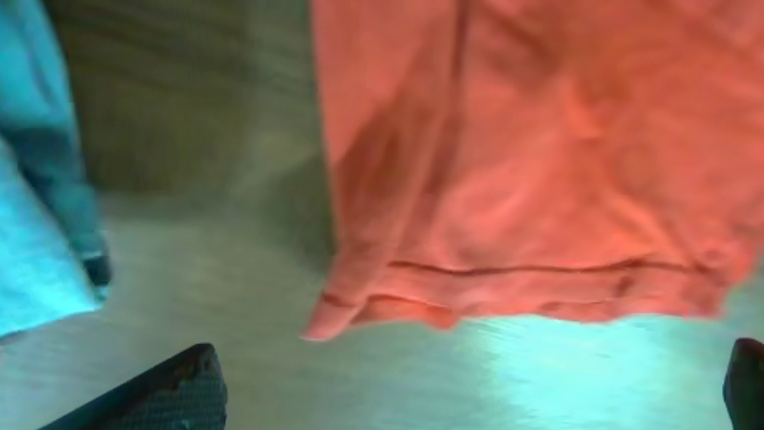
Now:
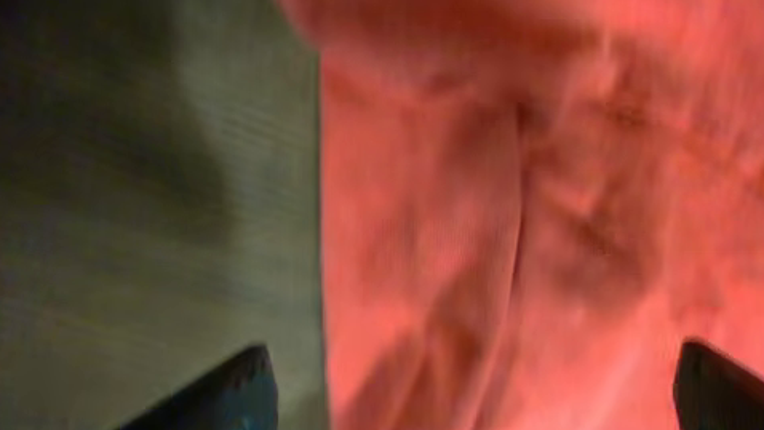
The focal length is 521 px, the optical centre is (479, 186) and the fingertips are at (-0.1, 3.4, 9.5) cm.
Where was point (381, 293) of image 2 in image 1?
[358, 74]
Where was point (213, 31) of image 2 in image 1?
out of view
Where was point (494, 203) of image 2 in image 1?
out of view
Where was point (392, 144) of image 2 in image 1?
out of view
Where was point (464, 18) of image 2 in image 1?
out of view
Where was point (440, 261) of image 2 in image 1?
[399, 47]
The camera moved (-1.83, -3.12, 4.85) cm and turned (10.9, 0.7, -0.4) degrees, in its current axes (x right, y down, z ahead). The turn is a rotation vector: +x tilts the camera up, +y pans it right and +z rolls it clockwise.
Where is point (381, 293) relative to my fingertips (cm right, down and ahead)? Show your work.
Match in image 1: (358, 74)
Lens distortion: small
Corrected for the turn = (358, 74) rotated by (-10.9, -0.7, 0.4) degrees = (354, 174)
Shift in y = 174 − 293 = -119 px
Pixels from centre = 174 − 186 = -12 px
Depth = (focal length × move down − pixels from centre × move ahead) ÷ shift = (521 × (-3.12) − (-12) × 4.85) ÷ (-119) = (-1625.52 − (-58.2)) ÷ (-119) = -1567.32 ÷ (-119) = 13.2 cm
Right of the camera = (x − centre x) × depth ÷ focal length = (381 − 479) × 13.2 ÷ 521 = -2.5 cm
Down from the camera = (y − centre y) × depth ÷ focal length = (293 − 186) × 13.2 ÷ 521 = 2.7 cm
Offset = (right, down, depth) − fingertips = (-2.5, 2.7, 13.2) − (-0.1, 3.4, 9.5) = (-2.4, -0.7, 3.7) cm
Between the fingers? no
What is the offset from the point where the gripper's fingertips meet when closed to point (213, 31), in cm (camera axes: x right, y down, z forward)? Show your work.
Match in image 1: out of view, so can't triangulate
Depth ≈ 10.4 cm
Right of the camera = (x − centre x) × depth ÷ focal length = (213 − 479) × 10.4 ÷ 521 = -5.3 cm
Down from the camera = (y − centre y) × depth ÷ focal length = (31 − 186) × 10.4 ÷ 521 = -3.1 cm
Offset = (right, down, depth) − fingertips = (-5.3, -3.1, 10.4) − (-0.1, 3.4, 9.5) = (-5.2, -6.5, 0.9) cm
Between the fingers? no
